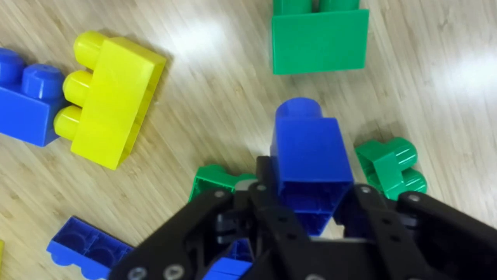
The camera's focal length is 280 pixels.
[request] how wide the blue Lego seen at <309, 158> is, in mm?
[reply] 36
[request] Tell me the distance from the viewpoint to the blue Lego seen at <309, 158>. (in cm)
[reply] 13.7
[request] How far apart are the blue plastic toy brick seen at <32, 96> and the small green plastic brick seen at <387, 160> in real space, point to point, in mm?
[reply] 273
